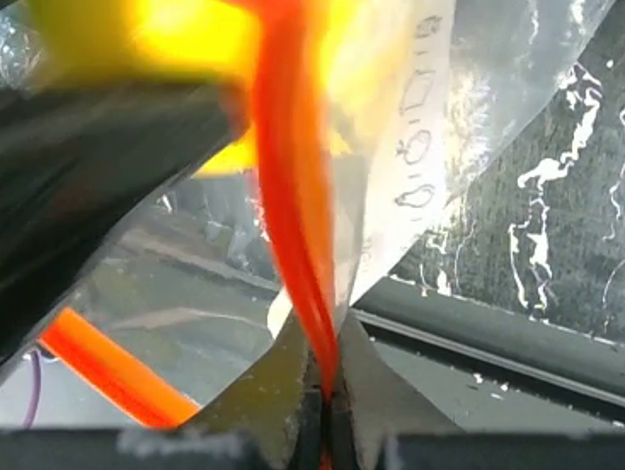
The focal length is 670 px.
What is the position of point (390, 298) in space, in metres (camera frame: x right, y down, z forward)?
(0.044, 0.036, 0.372)

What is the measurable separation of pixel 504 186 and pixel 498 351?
0.094 m

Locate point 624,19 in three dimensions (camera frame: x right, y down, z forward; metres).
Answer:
(0.120, -0.083, 0.250)

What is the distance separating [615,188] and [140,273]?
1.074ft

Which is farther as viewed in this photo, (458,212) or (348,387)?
(458,212)

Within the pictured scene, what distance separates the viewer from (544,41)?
270 mm

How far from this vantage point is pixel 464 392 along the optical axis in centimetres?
36.5

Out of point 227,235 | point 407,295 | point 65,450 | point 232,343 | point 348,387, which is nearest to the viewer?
point 65,450

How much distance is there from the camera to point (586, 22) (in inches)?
10.16

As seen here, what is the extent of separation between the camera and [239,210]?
0.405m

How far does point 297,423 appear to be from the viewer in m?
0.082

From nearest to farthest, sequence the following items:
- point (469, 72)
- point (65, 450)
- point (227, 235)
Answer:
1. point (65, 450)
2. point (469, 72)
3. point (227, 235)

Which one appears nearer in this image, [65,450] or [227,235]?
[65,450]

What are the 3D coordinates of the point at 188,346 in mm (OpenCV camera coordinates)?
(-89, 80, 485)

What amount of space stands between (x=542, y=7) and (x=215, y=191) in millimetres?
221

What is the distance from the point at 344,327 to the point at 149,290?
38.0cm

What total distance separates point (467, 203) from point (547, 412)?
0.390 ft

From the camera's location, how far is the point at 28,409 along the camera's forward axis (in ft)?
2.201

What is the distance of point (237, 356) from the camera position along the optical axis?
459 millimetres

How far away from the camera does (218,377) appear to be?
1.566 ft

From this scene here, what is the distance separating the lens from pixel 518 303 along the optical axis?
1.071 ft

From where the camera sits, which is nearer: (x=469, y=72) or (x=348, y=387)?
(x=348, y=387)

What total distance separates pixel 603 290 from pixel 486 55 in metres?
0.119
